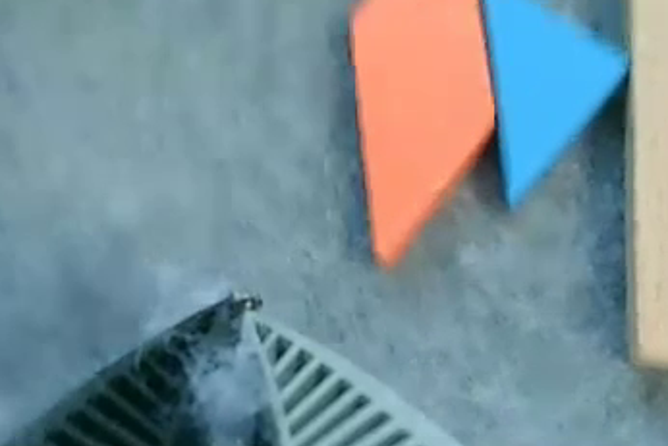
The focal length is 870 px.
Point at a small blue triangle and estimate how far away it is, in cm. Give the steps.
Position in the image: (556, 74)
Edges: (494, 91), (625, 76)
Size in the image = √((625 − 494)² + (91 − 76)²) = 132 px
True size ≈ 2.4 cm
Depth = focal length × true size ÷ size in the image = 870 × 2.4 ÷ 132 = 15.8 cm
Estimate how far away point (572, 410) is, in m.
0.157
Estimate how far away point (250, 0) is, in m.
0.197
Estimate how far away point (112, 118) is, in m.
0.197
